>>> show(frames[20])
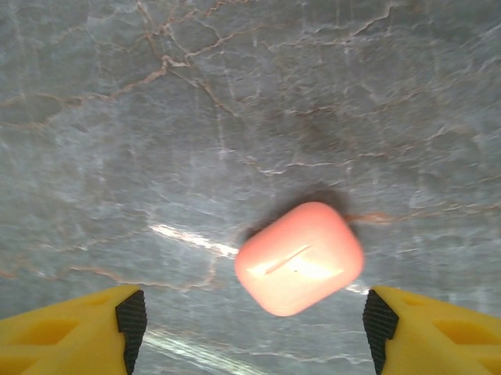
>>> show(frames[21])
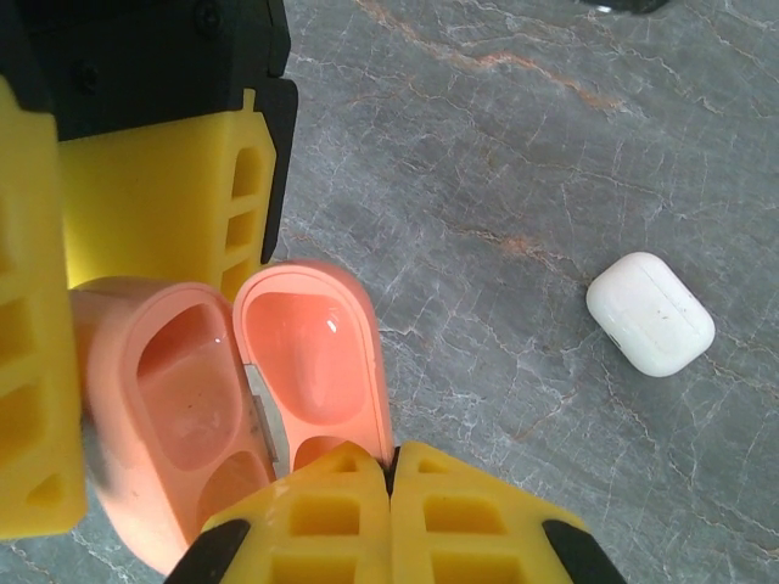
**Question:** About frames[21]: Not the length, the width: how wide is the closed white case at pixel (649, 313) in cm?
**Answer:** 6 cm

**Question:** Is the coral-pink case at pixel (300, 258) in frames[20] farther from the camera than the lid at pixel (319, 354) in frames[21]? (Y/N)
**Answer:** Y

